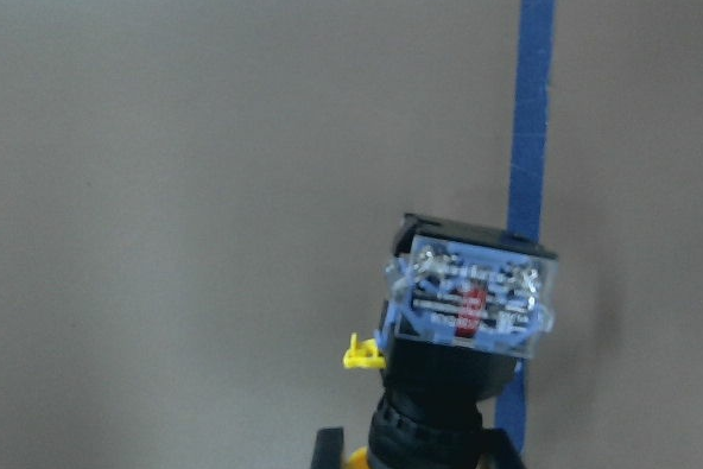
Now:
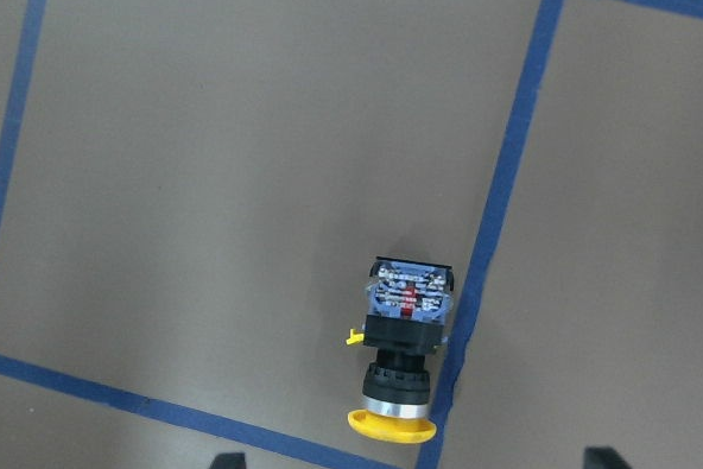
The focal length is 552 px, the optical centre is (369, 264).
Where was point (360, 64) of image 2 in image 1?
[288, 96]
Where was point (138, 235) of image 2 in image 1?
[57, 377]
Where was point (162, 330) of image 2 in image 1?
out of view
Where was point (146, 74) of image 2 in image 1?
[15, 166]
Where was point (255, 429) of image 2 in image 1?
out of view
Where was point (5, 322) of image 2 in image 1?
out of view
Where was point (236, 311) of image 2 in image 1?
[198, 455]
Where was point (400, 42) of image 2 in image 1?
[337, 51]
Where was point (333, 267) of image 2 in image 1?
[309, 381]
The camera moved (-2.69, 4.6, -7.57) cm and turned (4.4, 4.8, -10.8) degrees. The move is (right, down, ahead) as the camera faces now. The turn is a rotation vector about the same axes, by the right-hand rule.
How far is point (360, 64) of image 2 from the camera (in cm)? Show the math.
Match in image 1: (288, 96)
Lens distortion: small
Corrected for the turn = (288, 96) rotated by (-4.4, -4.8, 10.8) degrees = (272, 123)
Parallax in x = 272 − 360 = -88 px
Pixels from centre = 272 − 369 = -97 px
Depth = (focal length × move right − pixels from centre × move ahead) / parallax = (552 × (-2.69) − (-97) × (-7.57)) / (-88) = (-1484.88 − 734.29) / (-88) = -2219.17 / (-88) = 25.2 cm
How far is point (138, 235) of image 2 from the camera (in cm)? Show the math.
Match in image 1: (57, 377)
Lens distortion: small
Corrected for the turn = (57, 377) rotated by (-4.4, -4.8, 10.8) degrees = (-34, 359)
Parallax in x = -34 − 138 = -172 px
Pixels from centre = -34 − 369 = -403 px
Depth = (focal length × move right − pixels from centre × move ahead) / parallax = (552 × (-2.69) − (-403) × (-7.57)) / (-172) = (-1484.88 − 3050.71) / (-172) = -4535.59 / (-172) = 26.4 cm
